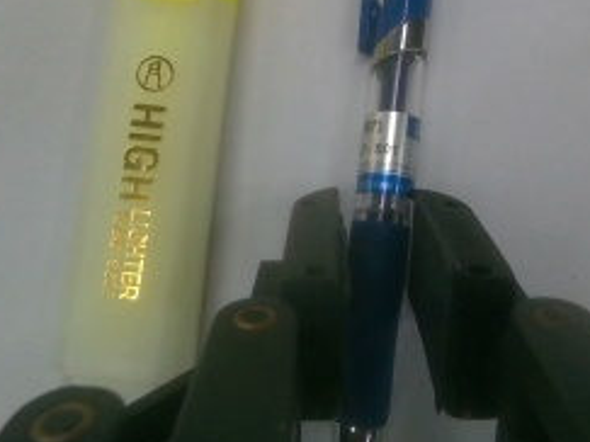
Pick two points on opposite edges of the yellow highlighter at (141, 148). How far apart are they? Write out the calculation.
Physical size ≈ 2.3 cm
Edge pixels: (93, 143), (216, 157)
Size in pixels = √((216 − 93)² + (157 − 143)²) = 124 px
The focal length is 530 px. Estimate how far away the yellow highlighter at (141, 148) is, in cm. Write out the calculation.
Depth = focal length × physical size ÷ size in pixels = 530 × 2.3 ÷ 124 = 9.8 cm
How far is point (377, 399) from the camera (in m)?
0.088
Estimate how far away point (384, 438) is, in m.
0.108
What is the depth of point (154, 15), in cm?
10.2
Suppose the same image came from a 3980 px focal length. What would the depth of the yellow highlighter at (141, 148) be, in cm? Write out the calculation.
Depth = focal length × physical size ÷ size in pixels = 3980 × 2.3 ÷ 124 = 73.8 cm
